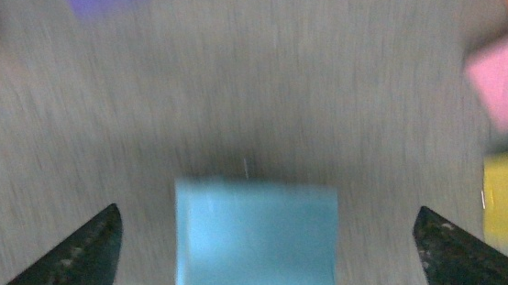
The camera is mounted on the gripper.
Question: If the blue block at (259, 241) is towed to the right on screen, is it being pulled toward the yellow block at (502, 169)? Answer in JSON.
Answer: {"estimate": "yes"}

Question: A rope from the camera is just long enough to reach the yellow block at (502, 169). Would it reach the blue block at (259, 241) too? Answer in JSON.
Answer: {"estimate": "yes"}

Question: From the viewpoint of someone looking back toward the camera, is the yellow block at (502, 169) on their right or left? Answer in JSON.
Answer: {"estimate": "left"}

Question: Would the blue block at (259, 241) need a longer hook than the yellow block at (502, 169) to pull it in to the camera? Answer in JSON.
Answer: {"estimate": "no"}

